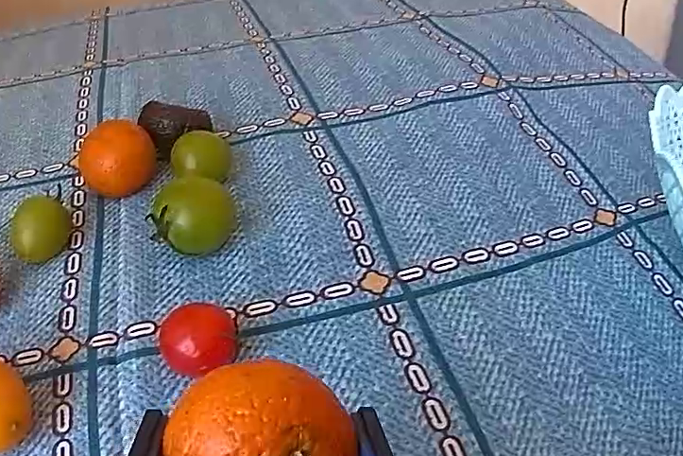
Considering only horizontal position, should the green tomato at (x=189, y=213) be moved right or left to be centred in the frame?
right
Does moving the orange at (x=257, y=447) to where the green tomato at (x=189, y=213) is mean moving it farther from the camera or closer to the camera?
farther
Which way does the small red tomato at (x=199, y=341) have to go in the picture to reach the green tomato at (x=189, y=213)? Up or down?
up
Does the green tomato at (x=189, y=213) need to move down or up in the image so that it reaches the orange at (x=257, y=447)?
down
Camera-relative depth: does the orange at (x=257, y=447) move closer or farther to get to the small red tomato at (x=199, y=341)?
farther
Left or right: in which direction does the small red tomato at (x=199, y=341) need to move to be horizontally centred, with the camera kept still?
right
